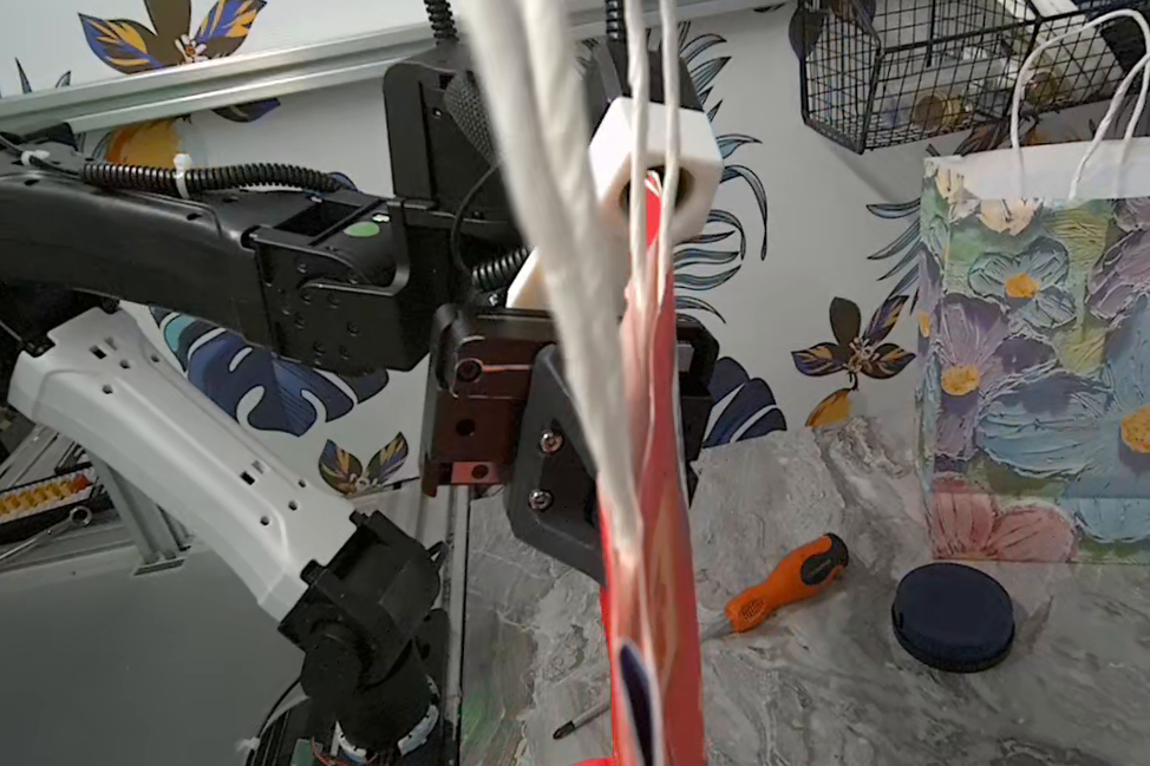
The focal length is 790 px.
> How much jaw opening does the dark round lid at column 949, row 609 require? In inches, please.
roughly 3.2in
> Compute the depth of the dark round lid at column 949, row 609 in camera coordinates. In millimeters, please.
Around 558mm.
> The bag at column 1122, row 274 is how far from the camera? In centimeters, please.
50.0cm from the camera.
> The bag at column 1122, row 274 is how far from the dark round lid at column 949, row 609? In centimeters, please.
Best guess: 23.6cm.
